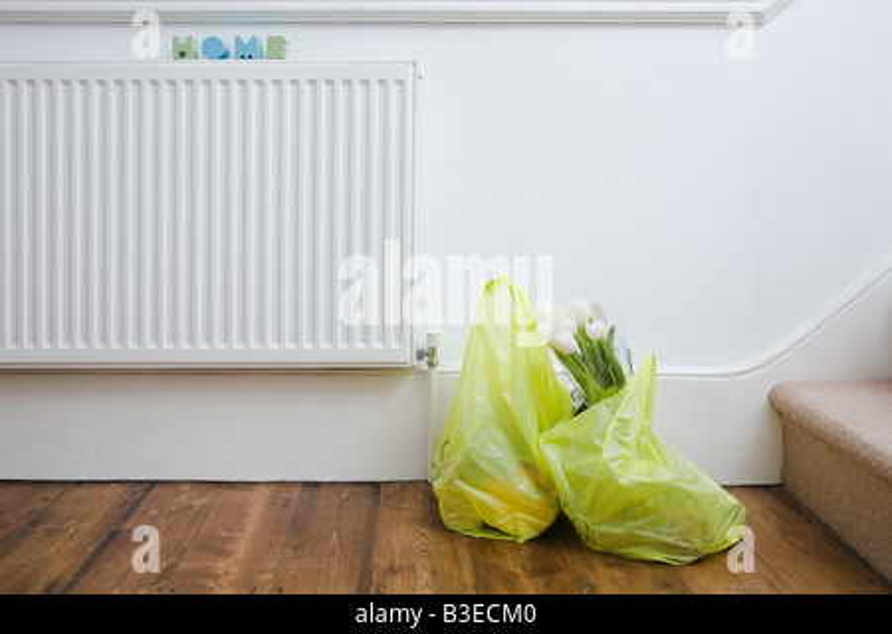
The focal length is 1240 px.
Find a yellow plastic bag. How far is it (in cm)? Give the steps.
Location: (500, 426)
Edge pixels: (492, 537), (510, 282)
Size in the image = √((510 - 492)² + (537 - 282)²) = 256 px
Actual size ≈ 46.0 cm
Distance from the camera = focal length · actual size / size in the image = 1240 · 46.0 / 256 = 222.8 cm
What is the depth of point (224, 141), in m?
2.39
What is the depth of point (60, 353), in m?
2.40
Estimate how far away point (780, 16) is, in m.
2.45
